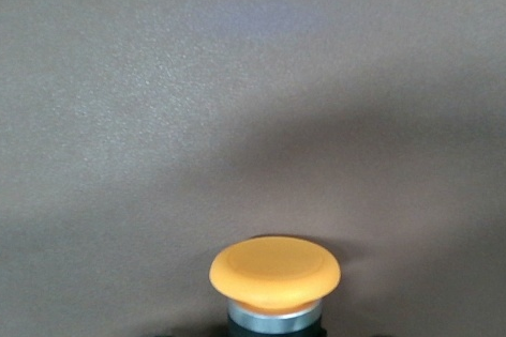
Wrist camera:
Question: Let me know the depth of the orange-yellow button located at (276, 275). Measure in metres.
Answer: 0.119 meters

Question: I'm wondering whether the orange-yellow button located at (276, 275) is less wide than 0.071 meters. Return a boolean.
Answer: true

